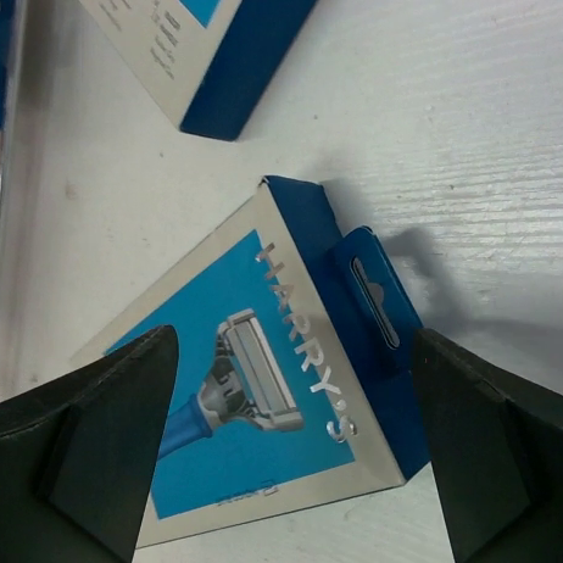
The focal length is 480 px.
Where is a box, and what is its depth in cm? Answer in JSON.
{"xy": [294, 413], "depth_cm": 17.5}
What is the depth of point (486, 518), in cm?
8.7
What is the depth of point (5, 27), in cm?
28.7
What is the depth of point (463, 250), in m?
0.165
